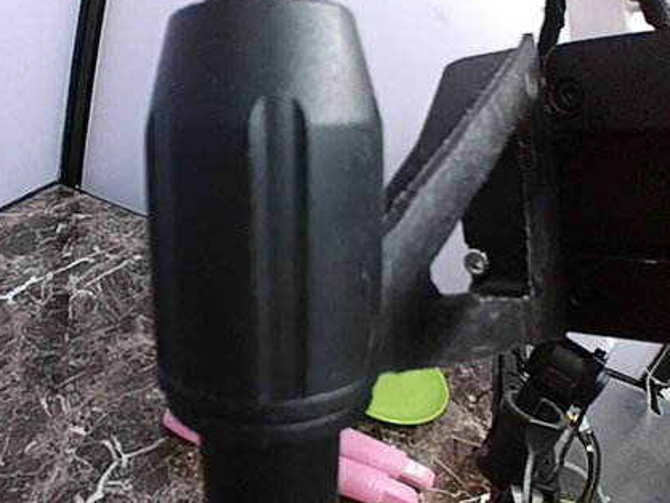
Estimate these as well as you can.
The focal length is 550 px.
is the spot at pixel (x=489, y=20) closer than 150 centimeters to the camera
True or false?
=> True.
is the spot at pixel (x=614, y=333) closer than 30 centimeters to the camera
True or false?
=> True.
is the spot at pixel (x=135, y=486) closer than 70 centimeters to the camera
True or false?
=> True.
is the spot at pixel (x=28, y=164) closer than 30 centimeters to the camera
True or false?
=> False.
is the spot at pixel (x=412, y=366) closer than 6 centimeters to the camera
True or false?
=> False.
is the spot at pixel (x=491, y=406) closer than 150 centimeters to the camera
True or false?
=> True.
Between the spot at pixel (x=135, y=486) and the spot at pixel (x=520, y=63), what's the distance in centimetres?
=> About 41.7 centimeters.
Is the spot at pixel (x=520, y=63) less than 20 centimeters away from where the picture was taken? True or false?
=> True.
